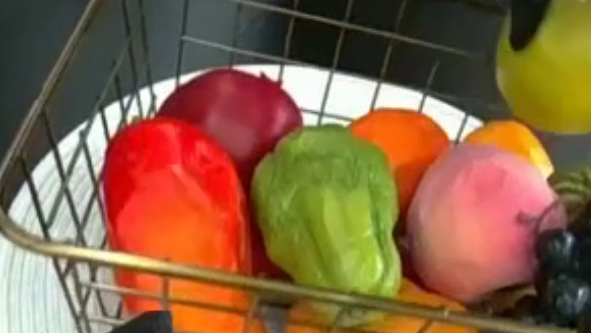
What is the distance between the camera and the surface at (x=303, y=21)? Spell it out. Fifty-four centimetres
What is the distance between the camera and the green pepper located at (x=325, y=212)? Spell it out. Twenty-six centimetres
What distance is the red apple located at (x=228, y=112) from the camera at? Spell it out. Thirty-three centimetres
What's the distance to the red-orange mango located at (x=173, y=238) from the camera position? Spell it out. Twenty-seven centimetres
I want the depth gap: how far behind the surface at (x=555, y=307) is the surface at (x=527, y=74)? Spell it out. Seven centimetres
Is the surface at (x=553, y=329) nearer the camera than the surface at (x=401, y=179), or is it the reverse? The surface at (x=553, y=329)
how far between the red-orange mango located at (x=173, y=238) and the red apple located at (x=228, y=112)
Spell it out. Eight centimetres
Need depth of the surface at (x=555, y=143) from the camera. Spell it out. Forty-nine centimetres
